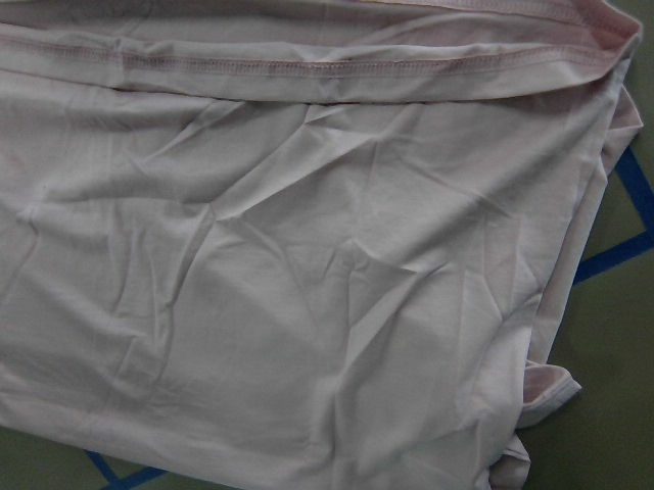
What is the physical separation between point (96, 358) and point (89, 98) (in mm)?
169

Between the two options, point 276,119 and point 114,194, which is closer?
point 276,119

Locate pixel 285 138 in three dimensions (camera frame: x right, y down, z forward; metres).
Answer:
(-0.023, -0.058, 0.259)

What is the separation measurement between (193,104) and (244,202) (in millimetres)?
61

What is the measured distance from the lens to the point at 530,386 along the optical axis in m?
0.258

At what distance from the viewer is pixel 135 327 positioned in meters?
0.308

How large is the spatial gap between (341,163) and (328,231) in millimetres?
39

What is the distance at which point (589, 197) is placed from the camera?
0.237m

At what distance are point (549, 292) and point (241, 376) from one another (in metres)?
0.189

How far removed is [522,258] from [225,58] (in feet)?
0.625

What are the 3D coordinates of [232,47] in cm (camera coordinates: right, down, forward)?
(-5.1, -10.5, 25.2)

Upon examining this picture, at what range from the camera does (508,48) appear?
0.228 m

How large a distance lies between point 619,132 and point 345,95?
13.5cm

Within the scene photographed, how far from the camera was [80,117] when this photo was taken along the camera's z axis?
0.276m

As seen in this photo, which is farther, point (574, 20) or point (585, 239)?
point (585, 239)

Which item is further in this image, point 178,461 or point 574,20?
point 178,461

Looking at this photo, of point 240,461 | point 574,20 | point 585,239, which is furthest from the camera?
point 240,461

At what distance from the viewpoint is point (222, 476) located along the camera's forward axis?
0.313 metres

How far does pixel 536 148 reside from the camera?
0.237 m

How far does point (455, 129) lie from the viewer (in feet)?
0.793

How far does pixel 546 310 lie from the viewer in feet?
0.832

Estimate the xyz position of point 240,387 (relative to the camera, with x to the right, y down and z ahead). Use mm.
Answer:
(-56, 92, 303)

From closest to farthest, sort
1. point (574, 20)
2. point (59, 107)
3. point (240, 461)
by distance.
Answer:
1. point (574, 20)
2. point (59, 107)
3. point (240, 461)
